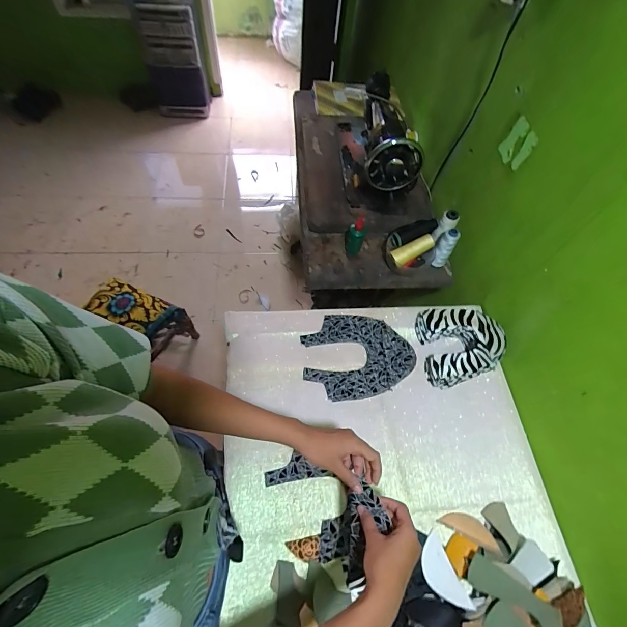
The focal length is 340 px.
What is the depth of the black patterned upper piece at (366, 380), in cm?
74.2
